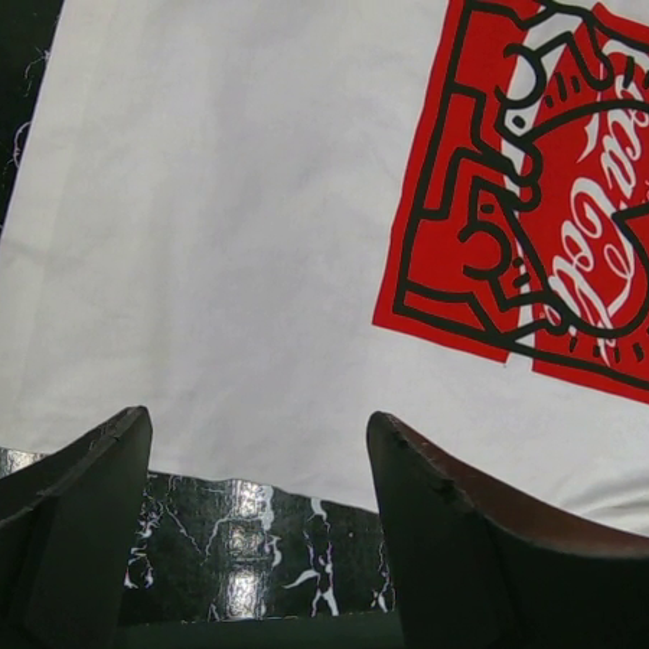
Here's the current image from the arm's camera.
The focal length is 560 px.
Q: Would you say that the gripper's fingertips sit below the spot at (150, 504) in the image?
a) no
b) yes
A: a) no
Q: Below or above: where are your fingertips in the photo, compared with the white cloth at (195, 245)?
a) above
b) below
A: b) below
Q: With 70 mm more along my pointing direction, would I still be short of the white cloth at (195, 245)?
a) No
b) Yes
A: b) Yes
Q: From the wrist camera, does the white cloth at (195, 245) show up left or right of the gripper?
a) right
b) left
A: b) left
